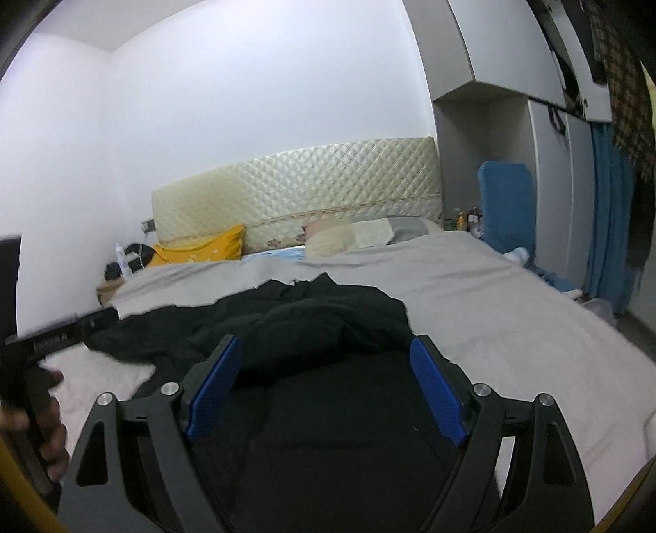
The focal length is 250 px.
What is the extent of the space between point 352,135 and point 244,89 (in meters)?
0.701

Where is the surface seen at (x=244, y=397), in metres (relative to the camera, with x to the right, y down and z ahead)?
(-0.125, 0.193, 0.333)

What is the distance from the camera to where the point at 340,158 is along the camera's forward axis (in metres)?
1.228

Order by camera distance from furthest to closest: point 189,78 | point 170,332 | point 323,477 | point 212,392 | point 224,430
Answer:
point 189,78
point 170,332
point 224,430
point 323,477
point 212,392

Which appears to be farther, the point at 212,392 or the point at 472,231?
the point at 472,231

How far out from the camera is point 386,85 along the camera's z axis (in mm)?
1147

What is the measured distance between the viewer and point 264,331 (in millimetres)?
380

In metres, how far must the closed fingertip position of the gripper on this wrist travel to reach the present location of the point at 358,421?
0.221

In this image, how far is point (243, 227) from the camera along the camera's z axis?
4.252ft

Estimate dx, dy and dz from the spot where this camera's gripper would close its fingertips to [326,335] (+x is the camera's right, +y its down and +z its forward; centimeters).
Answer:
(-0.1, 6.2, 24.3)

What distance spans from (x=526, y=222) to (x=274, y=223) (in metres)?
1.302

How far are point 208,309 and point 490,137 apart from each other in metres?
1.668

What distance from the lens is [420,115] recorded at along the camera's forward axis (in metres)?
1.207

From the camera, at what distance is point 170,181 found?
131.9cm

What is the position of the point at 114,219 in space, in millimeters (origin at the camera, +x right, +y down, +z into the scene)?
(-1622, -379, 1392)

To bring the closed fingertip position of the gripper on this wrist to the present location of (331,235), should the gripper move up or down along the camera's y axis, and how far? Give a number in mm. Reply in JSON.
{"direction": "up", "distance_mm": 188}

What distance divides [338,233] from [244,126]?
848 mm

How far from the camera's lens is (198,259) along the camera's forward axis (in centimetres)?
116.4

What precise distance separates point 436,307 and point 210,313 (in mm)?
563

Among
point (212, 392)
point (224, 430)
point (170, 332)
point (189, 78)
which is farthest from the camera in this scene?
point (189, 78)

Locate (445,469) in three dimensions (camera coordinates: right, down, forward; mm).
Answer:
(130, 219, 188)

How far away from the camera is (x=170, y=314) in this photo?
55.4cm

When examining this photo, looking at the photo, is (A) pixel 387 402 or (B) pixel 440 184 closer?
(A) pixel 387 402

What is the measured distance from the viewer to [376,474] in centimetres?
19.8

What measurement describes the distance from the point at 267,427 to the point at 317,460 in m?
0.086

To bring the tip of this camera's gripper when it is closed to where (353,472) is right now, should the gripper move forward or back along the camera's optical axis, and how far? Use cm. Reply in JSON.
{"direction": "forward", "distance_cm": 7.5}

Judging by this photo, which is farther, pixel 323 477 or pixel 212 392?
pixel 323 477
